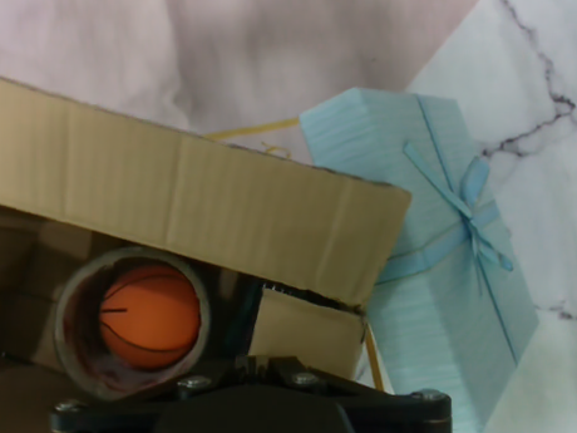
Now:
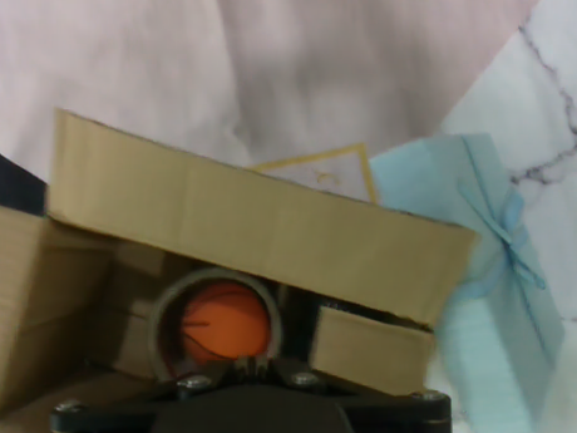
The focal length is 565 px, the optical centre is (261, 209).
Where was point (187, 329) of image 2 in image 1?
[104, 316]
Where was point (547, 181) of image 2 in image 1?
[523, 153]
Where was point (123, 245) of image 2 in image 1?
[48, 225]
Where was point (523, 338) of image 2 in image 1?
[479, 325]
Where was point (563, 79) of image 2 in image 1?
[541, 41]
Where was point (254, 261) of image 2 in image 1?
[154, 231]
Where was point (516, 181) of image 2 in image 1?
[488, 154]
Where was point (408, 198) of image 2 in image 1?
[340, 159]
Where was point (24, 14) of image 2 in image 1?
out of view
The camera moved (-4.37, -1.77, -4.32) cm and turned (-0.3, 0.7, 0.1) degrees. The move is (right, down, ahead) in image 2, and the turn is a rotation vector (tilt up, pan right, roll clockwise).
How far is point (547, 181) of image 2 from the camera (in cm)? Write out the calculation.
Same point in image 1: (523, 153)
Lens distortion: small
With the camera's turn undone = (523, 153) rotated by (0.3, -0.7, -0.1) degrees = (515, 150)
Disparity in x = 515 - 547 = -32 px
Pixels from centre = 515 - 261 = 254 px
Depth = (focal length * move right - pixels from centre * move ahead) / disparity = (565 * (-4.37) - 254 * (-4.32)) / (-32) = (-2469.05 - (-1097.28)) / (-32) = -1371.77 / (-32) = 42.9 cm
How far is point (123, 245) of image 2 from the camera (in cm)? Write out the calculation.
Same point in image 1: (48, 225)
Lens distortion: small
With the camera's turn undone = (48, 225) rotated by (0.3, -0.7, -0.1) degrees = (40, 222)
Disparity in x = 40 - 123 = -83 px
Pixels from centre = 40 - 261 = -221 px
Depth = (focal length * move right - pixels from centre * move ahead) / disparity = (565 * (-4.37) - (-221) * (-4.32)) / (-83) = (-2469.05 - 954.72) / (-83) = -3423.77 / (-83) = 41.3 cm
